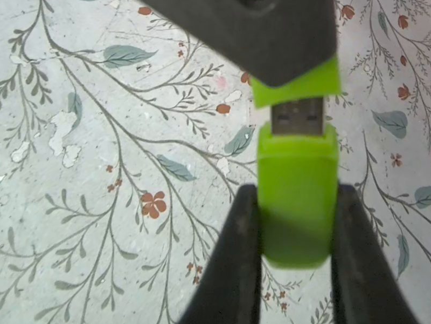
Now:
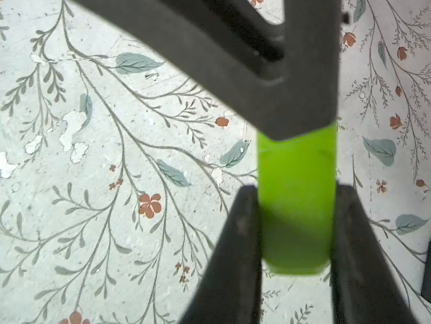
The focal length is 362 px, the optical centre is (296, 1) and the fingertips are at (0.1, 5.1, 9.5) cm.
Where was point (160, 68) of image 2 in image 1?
[152, 58]
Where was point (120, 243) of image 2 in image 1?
[125, 249]
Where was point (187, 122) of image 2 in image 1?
[186, 113]
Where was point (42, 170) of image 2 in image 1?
[32, 179]
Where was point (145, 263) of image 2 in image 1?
[153, 267]
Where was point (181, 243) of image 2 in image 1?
[191, 242]
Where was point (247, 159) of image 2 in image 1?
[252, 145]
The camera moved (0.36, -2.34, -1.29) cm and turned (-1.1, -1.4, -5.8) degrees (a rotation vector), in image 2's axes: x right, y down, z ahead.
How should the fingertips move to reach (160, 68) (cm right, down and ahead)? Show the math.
In image 1: (152, 58)
Lens distortion: small
Corrected for the turn = (152, 58) rotated by (1.1, 1.4, 5.8) degrees = (158, 36)
Disparity in y = 36 - 68 = -32 px
Pixels from centre = 36 - 1 = 35 px
Depth = (focal length · move down - pixels from centre · move ahead) / disparity = (362 · (-2.34) - 35 · (-1.29)) / (-32) = (-847.08 - (-45.15)) / (-32) = -801.93 / (-32) = 25.1 cm
Right of the camera ≈ -9.4 cm
Down from the camera ≈ 4.3 cm
Offset = (right, down, depth) - fingertips = (-9.4, 4.3, 25.1) - (0.1, 5.1, 9.5) = (-9.5, -0.8, 15.6) cm
Between the fingers? no
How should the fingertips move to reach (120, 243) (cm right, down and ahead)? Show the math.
In image 1: (125, 249)
Lens distortion: small
Corrected for the turn = (125, 249) rotated by (1.1, 1.4, 5.8) degrees = (115, 219)
Disparity in y = 219 - 243 = -24 px
Pixels from centre = 219 - 1 = 218 px
Depth = (focal length · move down - pixels from centre · move ahead) / disparity = (362 · (-2.34) - 218 · (-1.29)) / (-24) = (-847.08 - (-281.22)) / (-24) = -565.86 / (-24) = 23.6 cm
Right of the camera ≈ -11.5 cm
Down from the camera ≈ 14.7 cm
Offset = (right, down, depth) - fingertips = (-11.5, 14.7, 23.6) - (0.1, 5.1, 9.5) = (-11.6, 9.6, 14.1) cm
Between the fingers? no
